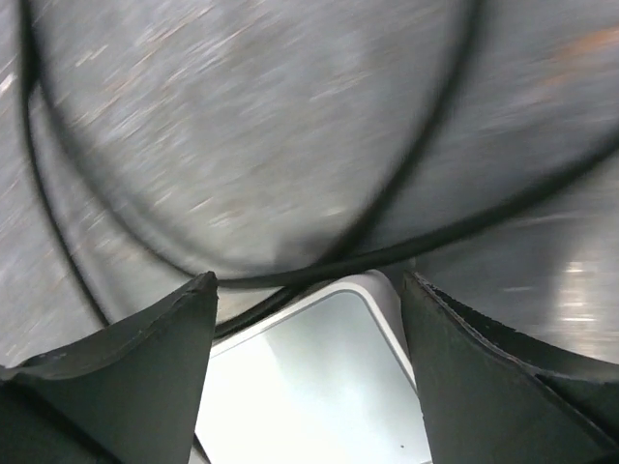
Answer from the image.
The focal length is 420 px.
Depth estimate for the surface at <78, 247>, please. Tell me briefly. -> The camera sees the surface at <78, 247> at a depth of 0.227 m.
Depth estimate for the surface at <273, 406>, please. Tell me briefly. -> The camera sees the surface at <273, 406> at a depth of 0.163 m.
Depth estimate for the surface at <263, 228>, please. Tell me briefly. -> The camera sees the surface at <263, 228> at a depth of 0.175 m.
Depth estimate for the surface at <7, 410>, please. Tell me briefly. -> The camera sees the surface at <7, 410> at a depth of 0.049 m.
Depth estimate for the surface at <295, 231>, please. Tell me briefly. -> The camera sees the surface at <295, 231> at a depth of 0.169 m.
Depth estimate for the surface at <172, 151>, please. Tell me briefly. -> The camera sees the surface at <172, 151> at a depth of 0.189 m.
